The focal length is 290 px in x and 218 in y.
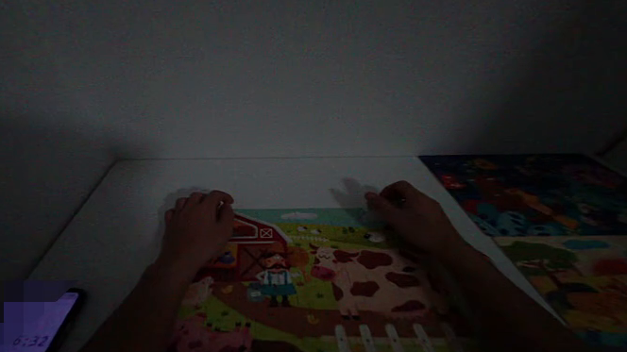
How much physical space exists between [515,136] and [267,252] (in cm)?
56.2

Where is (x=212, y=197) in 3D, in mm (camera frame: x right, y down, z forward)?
(-133, 38, 368)

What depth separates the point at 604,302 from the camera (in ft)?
1.198

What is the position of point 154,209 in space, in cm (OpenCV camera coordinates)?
(-24.0, 6.8, 40.9)

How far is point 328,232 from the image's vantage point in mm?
400

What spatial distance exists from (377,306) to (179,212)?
26.2 cm

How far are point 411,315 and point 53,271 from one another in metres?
0.406

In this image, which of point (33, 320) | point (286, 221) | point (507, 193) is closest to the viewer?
point (33, 320)

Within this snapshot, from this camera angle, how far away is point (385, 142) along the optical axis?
0.601 m

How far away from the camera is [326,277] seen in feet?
1.122

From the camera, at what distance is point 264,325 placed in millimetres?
285

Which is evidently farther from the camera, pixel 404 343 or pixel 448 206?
pixel 448 206

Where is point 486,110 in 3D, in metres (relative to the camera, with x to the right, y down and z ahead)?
(0.318, -0.165, 0.616)

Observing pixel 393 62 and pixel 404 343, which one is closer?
pixel 404 343

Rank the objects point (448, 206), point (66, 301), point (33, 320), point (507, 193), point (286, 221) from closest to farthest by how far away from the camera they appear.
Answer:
point (33, 320), point (66, 301), point (286, 221), point (448, 206), point (507, 193)

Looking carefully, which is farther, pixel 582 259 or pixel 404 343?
pixel 582 259

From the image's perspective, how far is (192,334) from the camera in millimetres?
269

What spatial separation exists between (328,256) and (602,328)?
26.9 centimetres

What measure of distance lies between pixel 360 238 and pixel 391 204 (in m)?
0.072

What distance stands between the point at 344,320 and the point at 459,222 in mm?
249

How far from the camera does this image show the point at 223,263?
34.0 centimetres

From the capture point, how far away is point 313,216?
425 millimetres

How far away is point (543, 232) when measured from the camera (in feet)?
1.487
